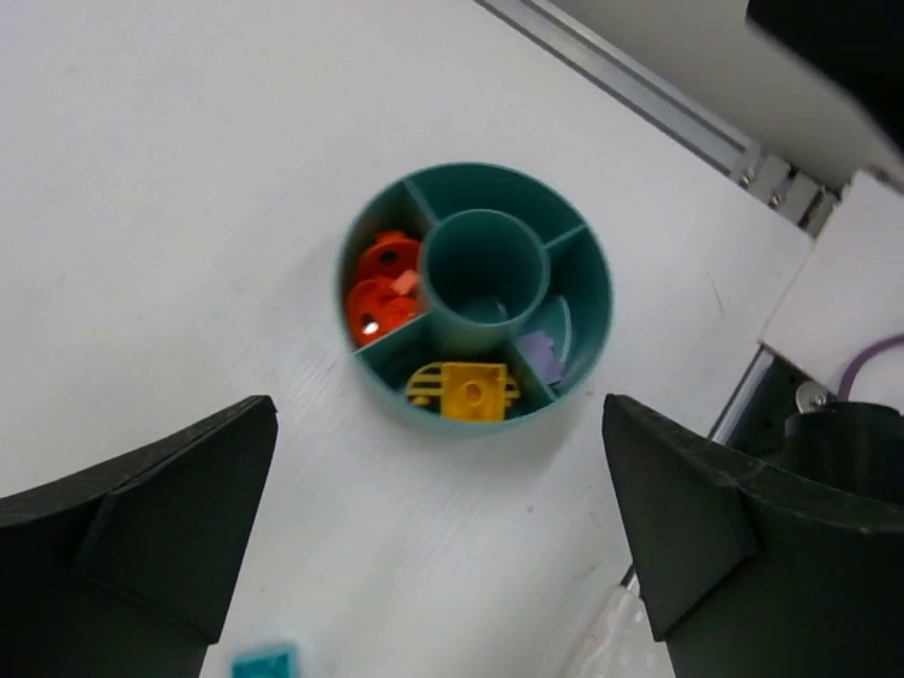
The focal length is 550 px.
the bowl located at (x=480, y=171) less than 40cm from the end effector fingertips
(Y/N)
Y
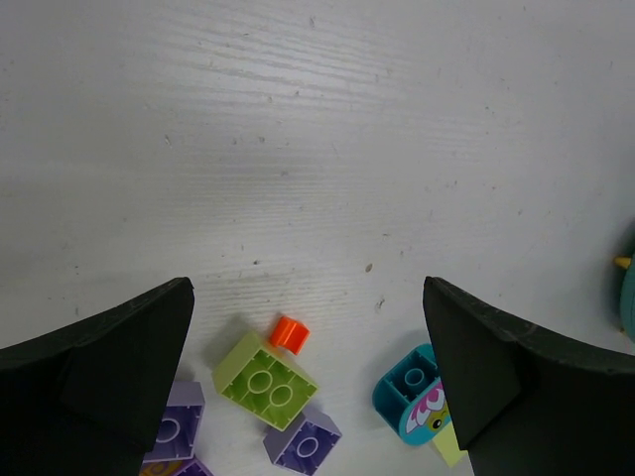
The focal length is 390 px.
the teal printed brick located at (x=412, y=392) less than 20cm from the end effector fingertips
(Y/N)
Y
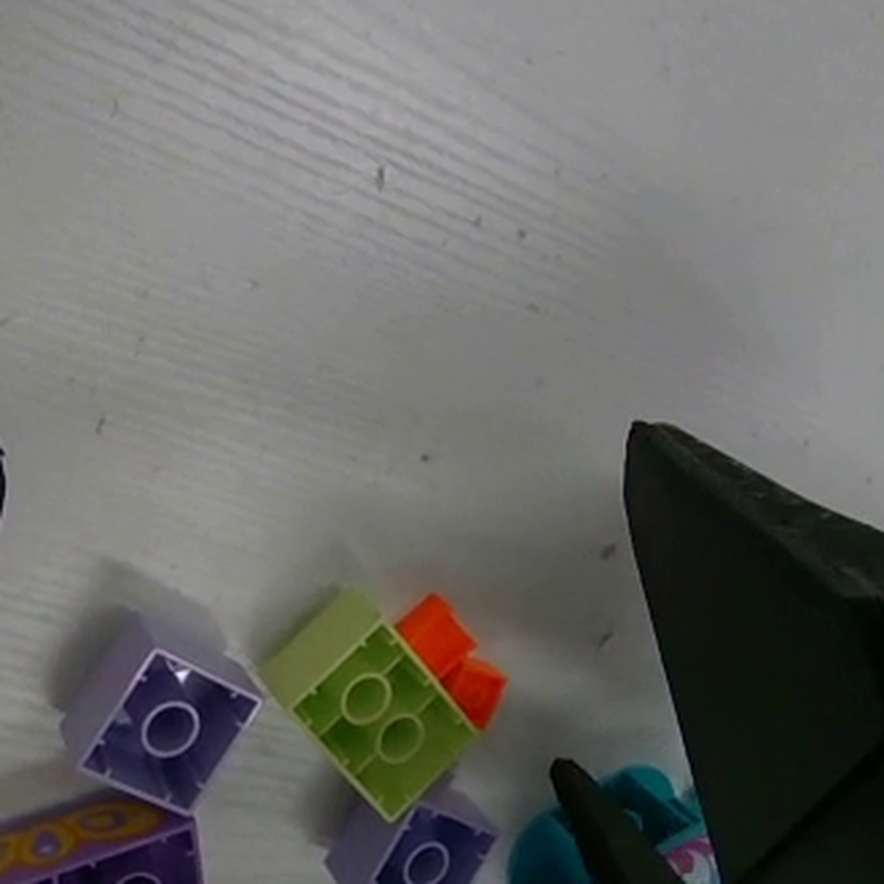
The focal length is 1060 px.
the lime brick located at (x=390, y=699) less than 7cm from the end effector fingertips
(Y/N)
N
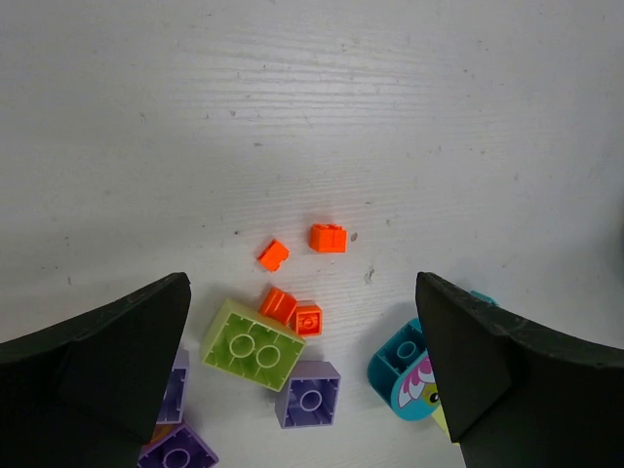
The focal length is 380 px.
the lime green brick located at (x=253, y=344) less than 13cm from the end effector fingertips
(Y/N)
Y
